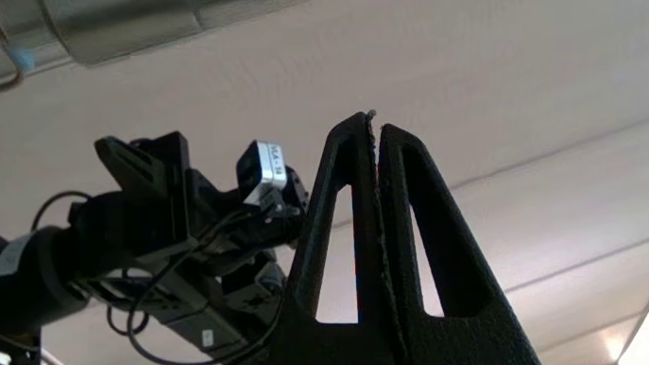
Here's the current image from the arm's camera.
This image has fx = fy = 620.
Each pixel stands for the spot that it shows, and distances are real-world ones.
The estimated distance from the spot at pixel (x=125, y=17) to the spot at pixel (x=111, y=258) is 0.41 metres.
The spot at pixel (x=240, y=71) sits 1.34 metres from the camera.
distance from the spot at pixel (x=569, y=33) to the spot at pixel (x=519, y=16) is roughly 0.16 metres
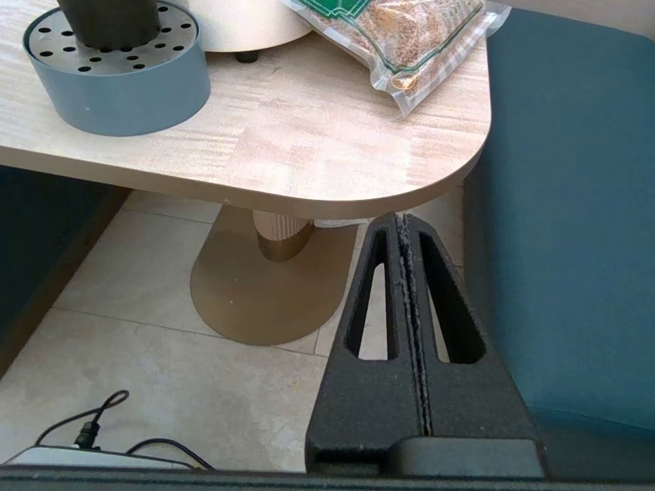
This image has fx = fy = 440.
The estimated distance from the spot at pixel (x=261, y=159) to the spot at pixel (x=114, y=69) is 0.11 metres.
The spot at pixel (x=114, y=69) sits 0.31 metres from the camera.
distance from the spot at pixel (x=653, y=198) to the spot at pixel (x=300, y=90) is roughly 0.67 metres
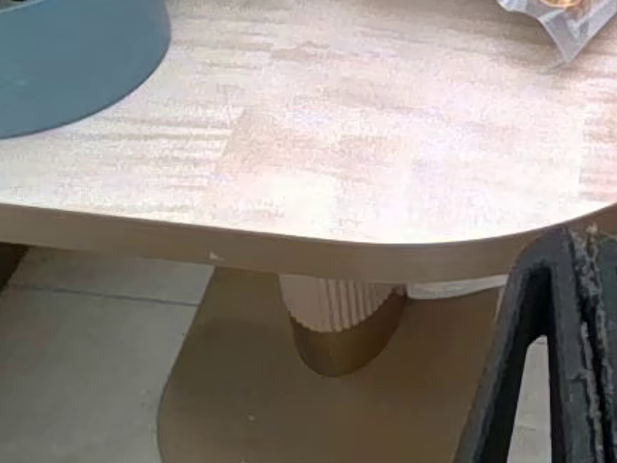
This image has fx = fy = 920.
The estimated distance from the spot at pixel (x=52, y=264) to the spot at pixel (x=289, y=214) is 1.03 metres.
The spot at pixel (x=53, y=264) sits 1.30 metres from the camera.
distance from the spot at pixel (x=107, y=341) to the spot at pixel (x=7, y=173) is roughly 0.87 metres
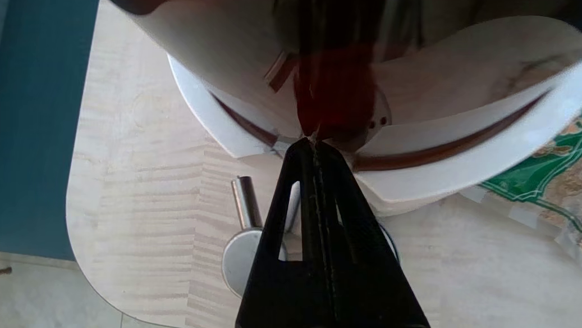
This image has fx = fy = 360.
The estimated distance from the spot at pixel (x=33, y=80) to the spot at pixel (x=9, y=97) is 0.09 metres.
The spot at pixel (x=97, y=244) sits 0.44 metres from the camera.
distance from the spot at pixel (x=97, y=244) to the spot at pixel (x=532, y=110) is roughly 0.46 metres
